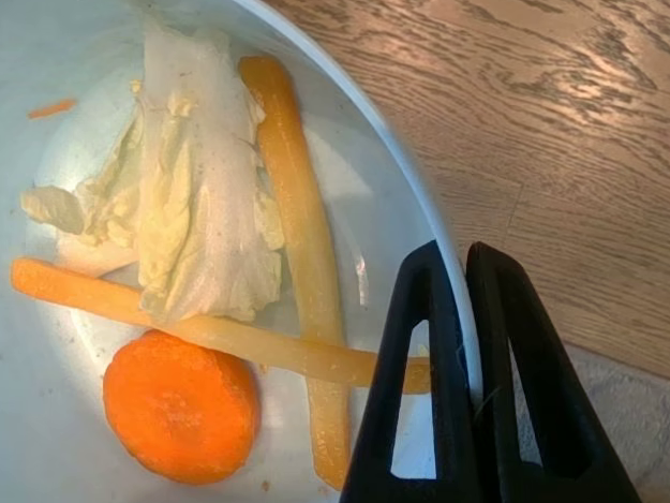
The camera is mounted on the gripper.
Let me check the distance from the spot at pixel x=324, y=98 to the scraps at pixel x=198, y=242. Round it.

4 cm

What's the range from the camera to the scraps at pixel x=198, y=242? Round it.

14 cm

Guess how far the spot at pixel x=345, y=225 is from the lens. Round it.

14 cm

